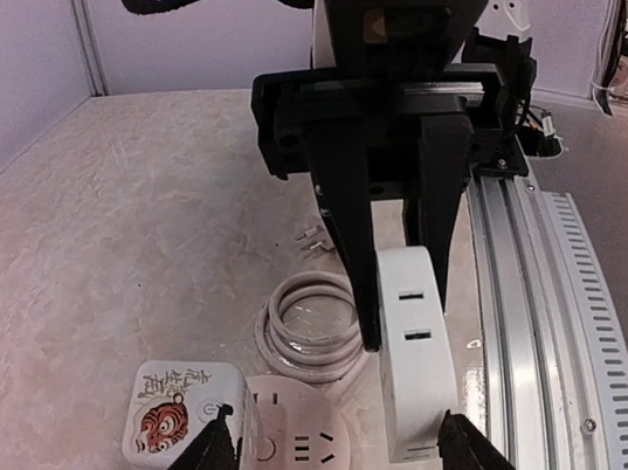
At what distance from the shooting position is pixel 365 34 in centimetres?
9.3

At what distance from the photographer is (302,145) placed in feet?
0.511

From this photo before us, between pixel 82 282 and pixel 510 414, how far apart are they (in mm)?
386

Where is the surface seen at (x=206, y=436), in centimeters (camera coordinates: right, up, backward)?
(-2.4, -4.5, -8.3)

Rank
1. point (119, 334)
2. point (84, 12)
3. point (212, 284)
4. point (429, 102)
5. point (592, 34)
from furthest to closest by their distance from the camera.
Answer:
point (84, 12)
point (592, 34)
point (212, 284)
point (119, 334)
point (429, 102)

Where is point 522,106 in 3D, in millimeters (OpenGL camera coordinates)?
(266, 165, -467)

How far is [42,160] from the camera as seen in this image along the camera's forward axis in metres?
0.563

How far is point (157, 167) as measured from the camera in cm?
50.7

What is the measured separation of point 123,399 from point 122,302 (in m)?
0.098

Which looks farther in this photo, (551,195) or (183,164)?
(183,164)

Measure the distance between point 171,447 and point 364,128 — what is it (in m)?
0.157

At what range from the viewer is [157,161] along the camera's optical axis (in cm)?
51.6

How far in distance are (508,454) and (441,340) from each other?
186 mm

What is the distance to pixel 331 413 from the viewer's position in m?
0.229

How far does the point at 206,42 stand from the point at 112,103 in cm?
21.4

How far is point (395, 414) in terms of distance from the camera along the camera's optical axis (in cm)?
9.7

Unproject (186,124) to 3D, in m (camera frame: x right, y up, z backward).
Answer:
(-0.195, 0.167, -0.596)

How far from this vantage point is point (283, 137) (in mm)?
156

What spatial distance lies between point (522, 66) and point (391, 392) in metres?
0.448

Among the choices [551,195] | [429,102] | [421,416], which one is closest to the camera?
[421,416]

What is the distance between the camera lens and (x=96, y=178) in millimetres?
501

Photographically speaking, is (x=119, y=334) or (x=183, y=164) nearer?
(x=119, y=334)

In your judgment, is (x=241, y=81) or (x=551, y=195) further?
(x=241, y=81)
